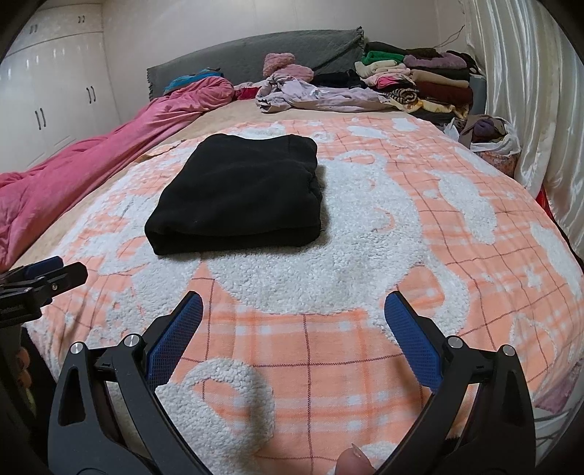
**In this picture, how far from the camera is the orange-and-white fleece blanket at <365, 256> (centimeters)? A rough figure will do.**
It's roughly 20 cm from the lens.

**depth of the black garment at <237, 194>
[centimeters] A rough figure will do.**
Approximately 21 cm.

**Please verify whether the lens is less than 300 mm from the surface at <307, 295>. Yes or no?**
Yes.

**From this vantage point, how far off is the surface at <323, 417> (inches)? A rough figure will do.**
4 in or so.

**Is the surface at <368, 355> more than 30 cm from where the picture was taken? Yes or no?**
No.

